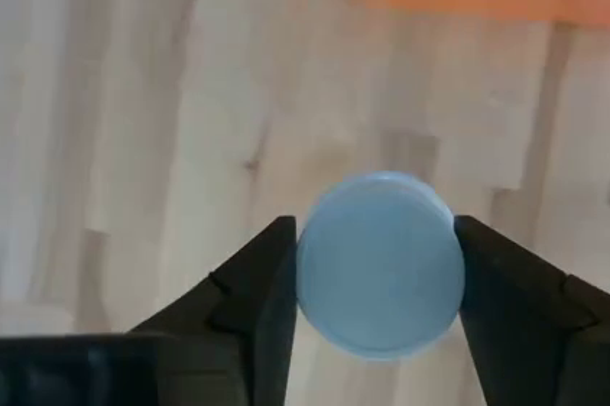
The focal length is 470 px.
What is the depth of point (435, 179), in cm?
23.5
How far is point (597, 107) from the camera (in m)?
0.23
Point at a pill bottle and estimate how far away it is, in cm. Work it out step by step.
Location: (382, 263)
Edge pixels: (380, 171), (380, 360)
Apparent size = 360 - 171 = 189 px
Physical size ≈ 3.8 cm
Distance = focal length * physical size / apparent size = 470 * 3.8 / 189 = 9.4 cm
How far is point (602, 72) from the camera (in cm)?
22.5
